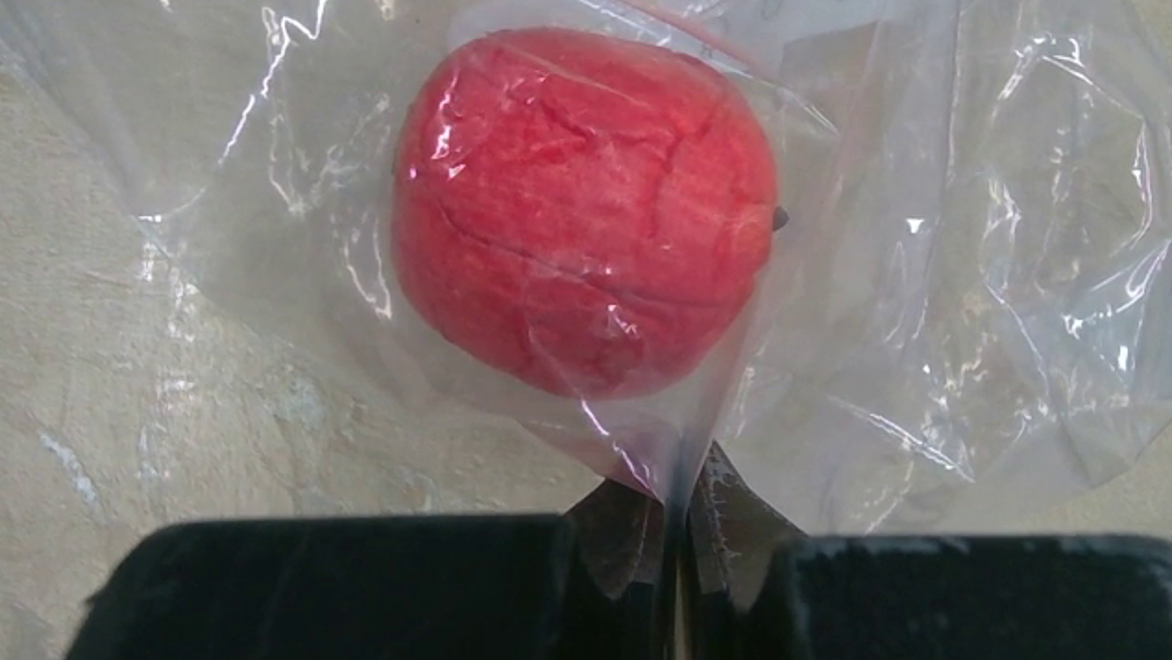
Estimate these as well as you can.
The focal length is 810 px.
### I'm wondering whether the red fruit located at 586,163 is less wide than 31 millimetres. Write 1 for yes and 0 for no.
0

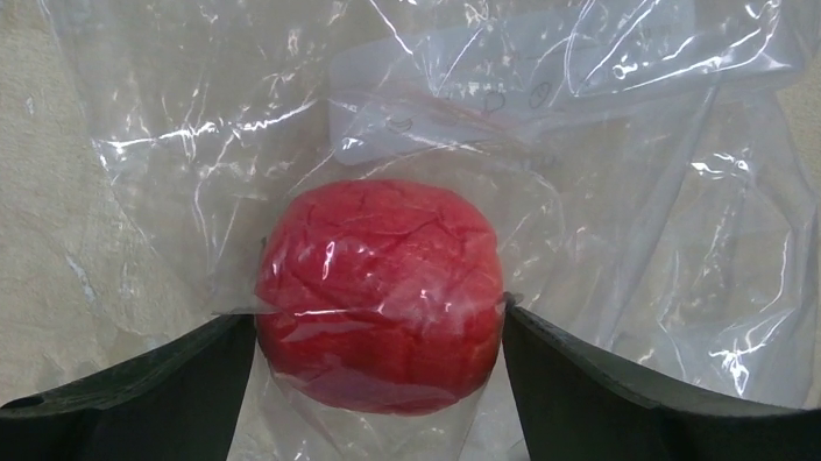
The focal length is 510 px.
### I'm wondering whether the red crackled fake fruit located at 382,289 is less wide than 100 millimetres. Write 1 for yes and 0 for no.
1

